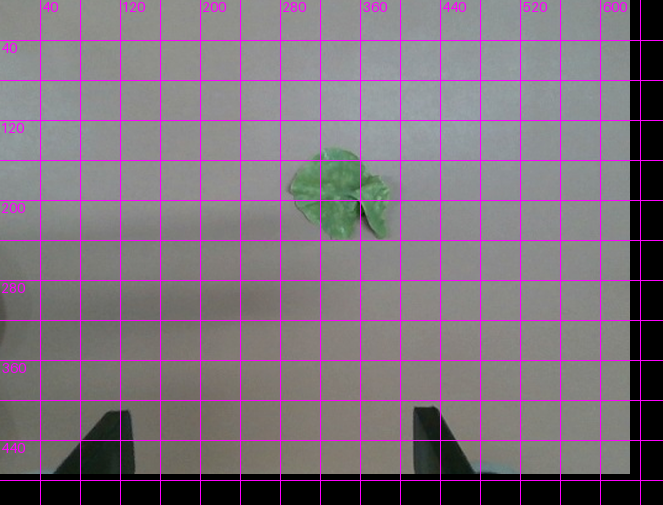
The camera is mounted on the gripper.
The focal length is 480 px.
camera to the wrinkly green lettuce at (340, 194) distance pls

Around 22.9 inches.

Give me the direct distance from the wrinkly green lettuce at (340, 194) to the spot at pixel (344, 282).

Around 4.4 inches.

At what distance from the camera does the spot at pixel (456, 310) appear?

Around 24.0 inches.

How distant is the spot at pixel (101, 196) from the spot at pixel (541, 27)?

Around 22.2 inches.

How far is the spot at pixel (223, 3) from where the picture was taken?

Around 21.7 inches.

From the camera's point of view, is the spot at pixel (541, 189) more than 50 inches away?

No.

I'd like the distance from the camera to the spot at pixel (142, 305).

Around 24.4 inches.

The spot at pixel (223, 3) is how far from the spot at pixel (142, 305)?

Around 15.2 inches.

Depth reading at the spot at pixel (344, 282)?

Around 23.9 inches.

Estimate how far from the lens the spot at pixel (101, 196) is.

Around 23.5 inches.

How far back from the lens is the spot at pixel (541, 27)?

Around 21.6 inches.

